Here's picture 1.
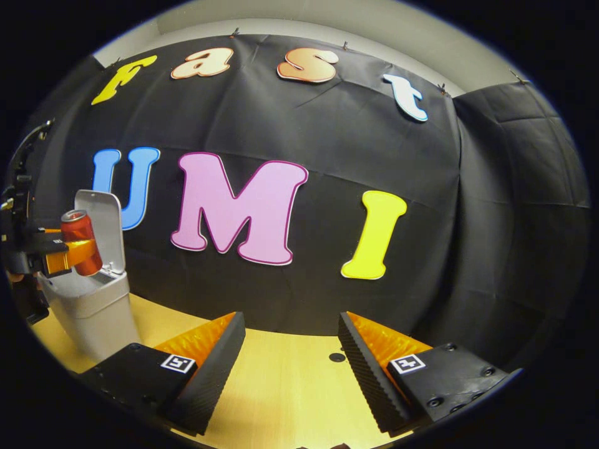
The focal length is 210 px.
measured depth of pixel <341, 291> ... 576mm.
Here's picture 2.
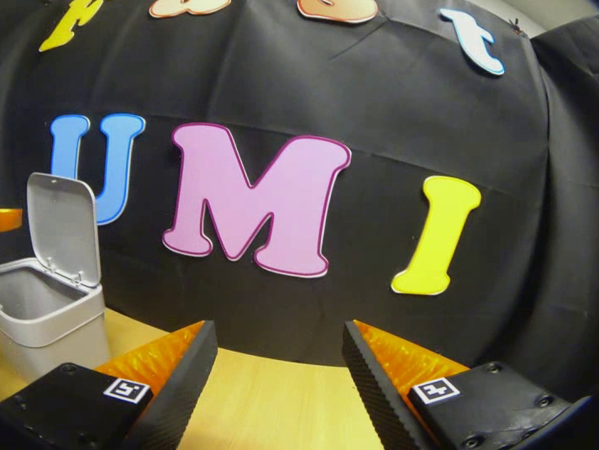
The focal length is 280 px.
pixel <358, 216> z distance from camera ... 507mm.
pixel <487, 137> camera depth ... 478mm.
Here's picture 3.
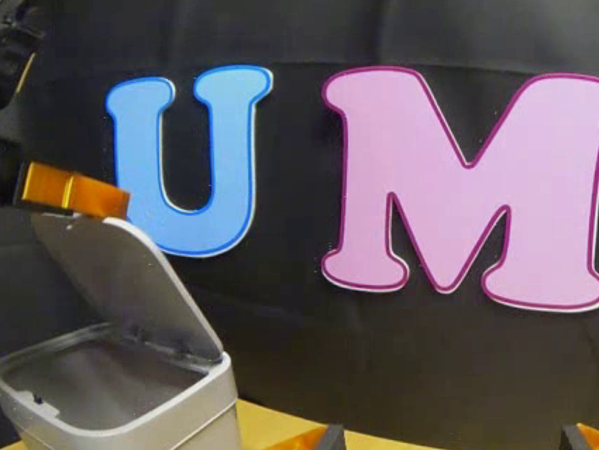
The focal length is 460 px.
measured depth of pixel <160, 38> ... 638mm.
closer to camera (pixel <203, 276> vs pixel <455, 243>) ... Pixel <455, 243>.
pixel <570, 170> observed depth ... 408mm.
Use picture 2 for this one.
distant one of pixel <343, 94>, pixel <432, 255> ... Pixel <432, 255>.
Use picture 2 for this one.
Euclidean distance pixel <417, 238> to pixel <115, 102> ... 756mm.
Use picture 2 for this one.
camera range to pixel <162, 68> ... 432mm.
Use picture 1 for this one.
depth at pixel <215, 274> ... 523mm.
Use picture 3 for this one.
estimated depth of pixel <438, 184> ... 479mm.
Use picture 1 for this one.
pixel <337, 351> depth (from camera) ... 533mm.
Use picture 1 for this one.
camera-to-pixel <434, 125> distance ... 539mm.
